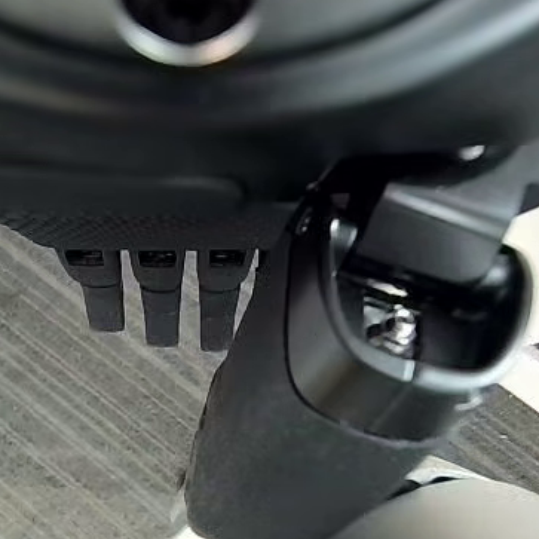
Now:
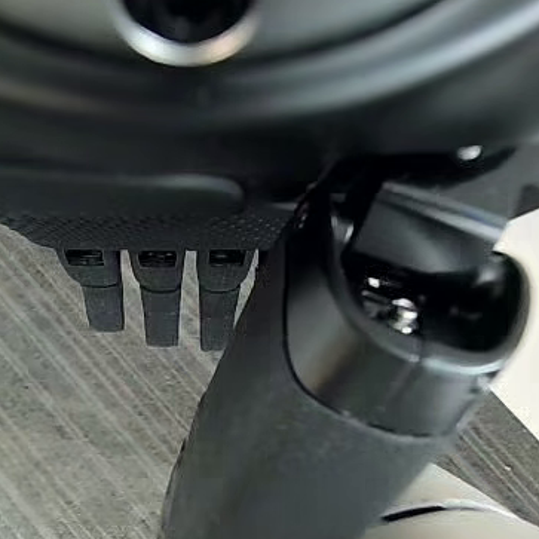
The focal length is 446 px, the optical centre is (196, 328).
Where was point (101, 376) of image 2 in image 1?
[84, 417]
